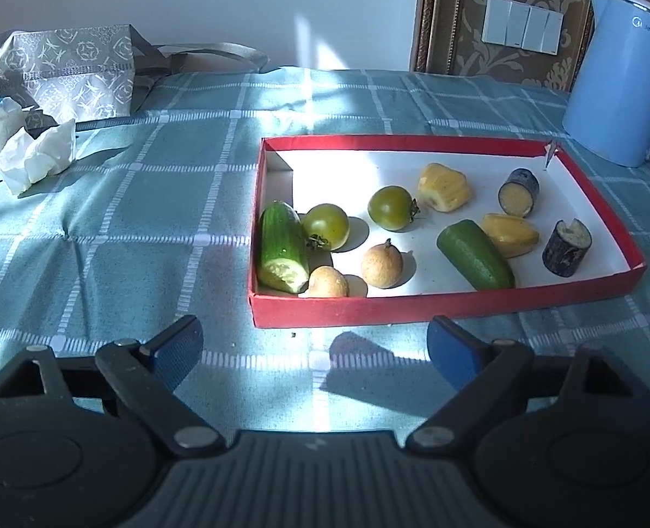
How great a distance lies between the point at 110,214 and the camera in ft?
1.044

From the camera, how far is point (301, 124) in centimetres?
44.3

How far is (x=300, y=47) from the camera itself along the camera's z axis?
693 mm

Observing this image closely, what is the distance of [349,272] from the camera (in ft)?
0.950

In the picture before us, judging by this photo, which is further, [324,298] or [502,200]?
[502,200]

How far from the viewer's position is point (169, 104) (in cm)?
46.7

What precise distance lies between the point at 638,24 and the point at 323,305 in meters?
0.517

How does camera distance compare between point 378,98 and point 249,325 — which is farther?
point 378,98

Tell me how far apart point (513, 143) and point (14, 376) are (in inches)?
17.22

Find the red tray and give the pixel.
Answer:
[437, 306]

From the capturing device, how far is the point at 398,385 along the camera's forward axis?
0.233 m

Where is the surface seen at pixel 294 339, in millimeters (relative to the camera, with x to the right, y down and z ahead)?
(-19, 47, 252)

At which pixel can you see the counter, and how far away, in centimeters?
(165,214), 32.3 centimeters

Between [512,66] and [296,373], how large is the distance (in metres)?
0.712

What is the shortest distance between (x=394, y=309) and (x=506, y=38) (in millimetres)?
635

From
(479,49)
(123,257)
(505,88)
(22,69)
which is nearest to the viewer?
(123,257)

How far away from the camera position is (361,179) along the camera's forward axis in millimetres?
365

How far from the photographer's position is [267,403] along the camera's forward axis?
0.220m

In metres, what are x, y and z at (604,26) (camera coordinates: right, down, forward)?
(0.381, -0.304, 0.376)
